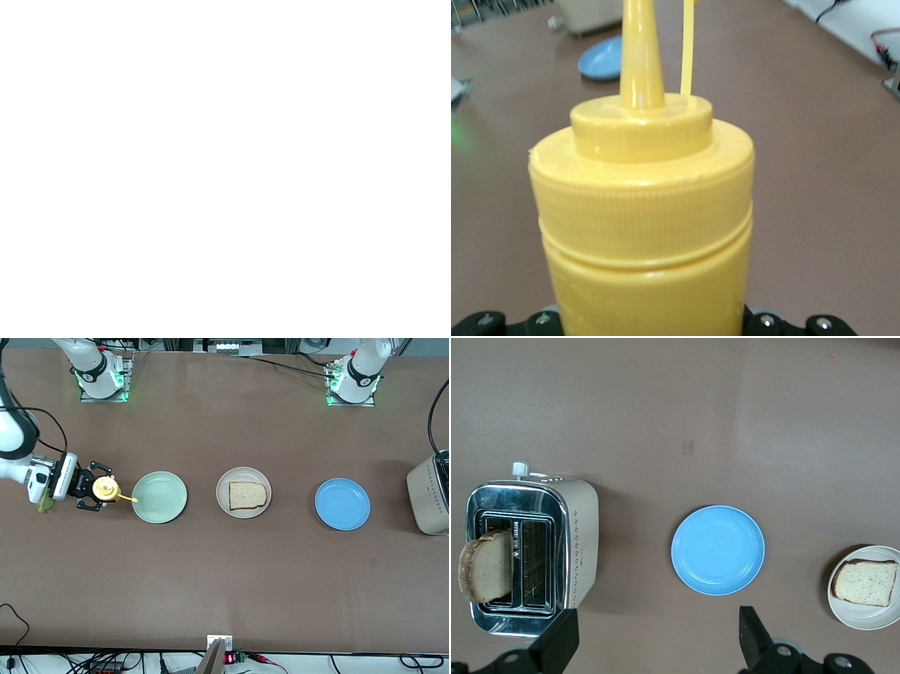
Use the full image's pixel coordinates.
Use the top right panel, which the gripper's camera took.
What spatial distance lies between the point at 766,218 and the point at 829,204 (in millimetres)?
83

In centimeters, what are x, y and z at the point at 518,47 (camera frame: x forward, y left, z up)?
(108.1, 52.5, 40.5)

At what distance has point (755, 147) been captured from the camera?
49.9 cm

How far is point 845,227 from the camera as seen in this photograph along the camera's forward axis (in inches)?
14.53

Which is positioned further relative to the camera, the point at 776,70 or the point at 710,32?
the point at 710,32

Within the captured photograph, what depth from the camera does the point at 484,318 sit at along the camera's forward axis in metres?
0.103

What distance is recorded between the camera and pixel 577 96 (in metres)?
0.749

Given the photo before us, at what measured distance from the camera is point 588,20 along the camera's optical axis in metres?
0.984

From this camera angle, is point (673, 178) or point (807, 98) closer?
point (673, 178)

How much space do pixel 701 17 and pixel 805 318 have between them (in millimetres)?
850

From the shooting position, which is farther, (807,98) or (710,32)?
(710,32)

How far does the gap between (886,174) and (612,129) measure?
0.450m

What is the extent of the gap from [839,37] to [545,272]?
2.382ft

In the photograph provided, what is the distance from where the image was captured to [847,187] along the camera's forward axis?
1.335 ft

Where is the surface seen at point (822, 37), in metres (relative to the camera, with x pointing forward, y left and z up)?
(0.689, -0.327, 0.291)

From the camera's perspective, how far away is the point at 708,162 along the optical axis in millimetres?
72

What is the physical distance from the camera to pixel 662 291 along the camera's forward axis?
0.232ft
